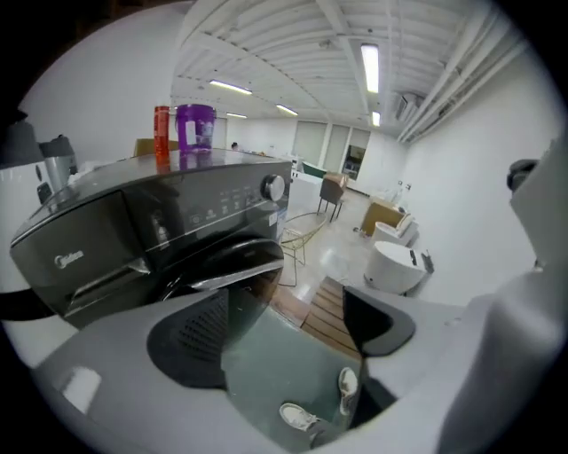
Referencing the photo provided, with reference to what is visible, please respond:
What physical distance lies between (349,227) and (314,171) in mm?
3165

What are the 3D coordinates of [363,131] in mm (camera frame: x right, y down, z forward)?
(2970, -3625, 4150)

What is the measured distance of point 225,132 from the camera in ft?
16.650

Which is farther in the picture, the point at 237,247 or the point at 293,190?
the point at 293,190

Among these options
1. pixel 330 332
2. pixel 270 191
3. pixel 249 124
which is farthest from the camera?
pixel 249 124

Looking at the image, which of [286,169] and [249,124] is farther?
[249,124]

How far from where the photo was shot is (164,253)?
0.154 meters

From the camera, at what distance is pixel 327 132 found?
4588mm

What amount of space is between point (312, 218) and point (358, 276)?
1.354 m

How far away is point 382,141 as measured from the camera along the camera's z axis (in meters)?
3.950

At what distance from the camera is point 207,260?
0.215m

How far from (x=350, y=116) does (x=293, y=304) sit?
5.297m

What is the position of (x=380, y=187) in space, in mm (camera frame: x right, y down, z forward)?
(3732, -1496, 4614)

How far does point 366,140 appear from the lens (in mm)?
4246

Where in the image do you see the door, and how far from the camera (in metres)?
(225, 258), 0.240 metres

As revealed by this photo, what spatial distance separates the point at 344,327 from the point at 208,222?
1107mm

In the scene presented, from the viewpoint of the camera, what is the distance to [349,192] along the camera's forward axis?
4.874m

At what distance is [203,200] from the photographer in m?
0.184
